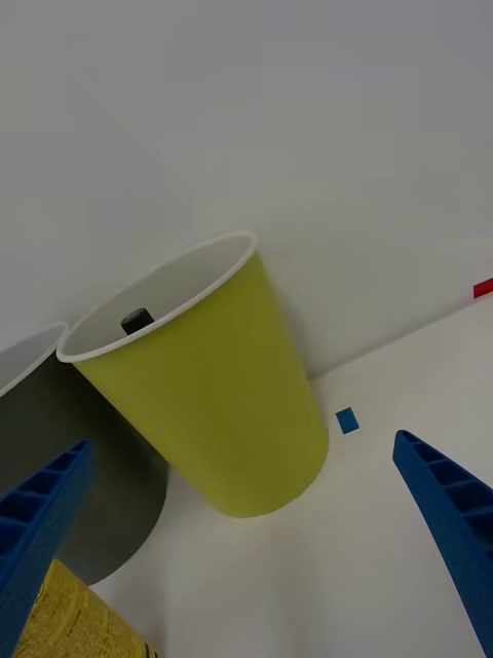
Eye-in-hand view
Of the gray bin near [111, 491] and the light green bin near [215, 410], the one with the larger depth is the gray bin.
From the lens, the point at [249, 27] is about 37.7 centimeters away.
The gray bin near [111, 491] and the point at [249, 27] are 47.1 centimeters apart.
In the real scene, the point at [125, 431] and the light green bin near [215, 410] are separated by 17.1 centimeters, point to point.
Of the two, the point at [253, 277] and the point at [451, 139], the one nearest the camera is the point at [253, 277].
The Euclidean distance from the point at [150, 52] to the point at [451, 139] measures 32.7 centimeters.
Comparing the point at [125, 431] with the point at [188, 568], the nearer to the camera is the point at [188, 568].
